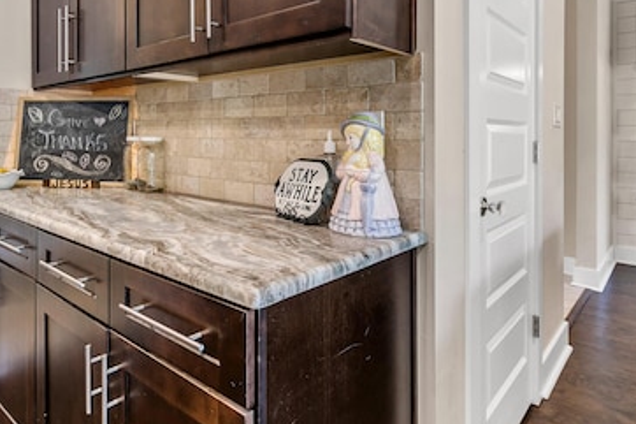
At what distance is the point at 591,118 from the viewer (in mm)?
4163

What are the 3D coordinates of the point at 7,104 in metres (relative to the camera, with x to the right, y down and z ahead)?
(-1.45, -0.50, 2.28)

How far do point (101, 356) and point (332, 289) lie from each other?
0.57 metres

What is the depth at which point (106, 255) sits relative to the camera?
115 cm

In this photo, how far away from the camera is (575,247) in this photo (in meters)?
4.38

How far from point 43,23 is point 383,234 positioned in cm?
193

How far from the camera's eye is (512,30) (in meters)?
1.93

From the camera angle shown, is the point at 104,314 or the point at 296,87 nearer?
the point at 104,314

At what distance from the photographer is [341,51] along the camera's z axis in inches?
53.9

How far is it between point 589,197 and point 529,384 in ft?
8.17

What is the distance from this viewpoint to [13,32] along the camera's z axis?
2.26 meters

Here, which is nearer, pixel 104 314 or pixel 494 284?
pixel 104 314

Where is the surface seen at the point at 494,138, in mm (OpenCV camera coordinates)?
(547, -234, 1748)

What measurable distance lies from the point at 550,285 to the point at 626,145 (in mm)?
3043

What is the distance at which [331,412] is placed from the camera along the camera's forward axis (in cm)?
104

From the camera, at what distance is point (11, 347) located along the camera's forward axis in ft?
5.38

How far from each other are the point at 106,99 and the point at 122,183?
422 millimetres

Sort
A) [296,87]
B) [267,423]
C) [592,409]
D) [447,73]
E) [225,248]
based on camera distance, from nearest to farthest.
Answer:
[267,423] < [225,248] < [447,73] < [296,87] < [592,409]

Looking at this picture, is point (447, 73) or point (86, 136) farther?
point (86, 136)

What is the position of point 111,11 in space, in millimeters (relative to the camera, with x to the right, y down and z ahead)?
(-742, -717, 1791)

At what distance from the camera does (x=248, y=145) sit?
1.82m

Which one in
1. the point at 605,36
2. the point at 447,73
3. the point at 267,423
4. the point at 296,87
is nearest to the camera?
the point at 267,423

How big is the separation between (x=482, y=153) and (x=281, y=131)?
61 cm
